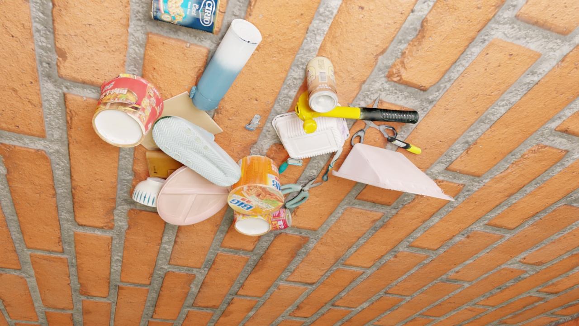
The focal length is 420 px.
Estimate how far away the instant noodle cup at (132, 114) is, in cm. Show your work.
Opposite edges: (127, 73), (127, 147)
Real span across the line of sight ≈ 16.1 cm
Span in pixels = 147 − 73 = 74 px
Depth = focal length × real span / span in pixels = 420 × 16.1 / 74 = 91.4 cm
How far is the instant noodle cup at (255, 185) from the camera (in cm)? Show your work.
Opposite edges: (255, 155), (255, 214)
Real span across the line of sight ≈ 16.1 cm
Span in pixels = 214 − 155 = 59 px
Depth = focal length × real span / span in pixels = 420 × 16.1 / 59 = 114.6 cm
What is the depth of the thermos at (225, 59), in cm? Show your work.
Opposite edges: (251, 23), (199, 109)
Real span across the line of sight ≈ 20.5 cm
Span in pixels = √((251 − 199)² + (109 − 23)²) = 100 px
Depth = focal length × real span / span in pixels = 420 × 20.5 / 100 = 86.1 cm
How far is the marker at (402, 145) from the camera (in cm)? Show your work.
Opposite edges: (387, 138), (421, 152)
Real span across the line of sight ≈ 9.5 cm
Span in pixels = √((421 − 387)² + (152 − 138)²) = 37 px
Depth = focal length × real span / span in pixels = 420 × 9.5 / 37 = 107.8 cm
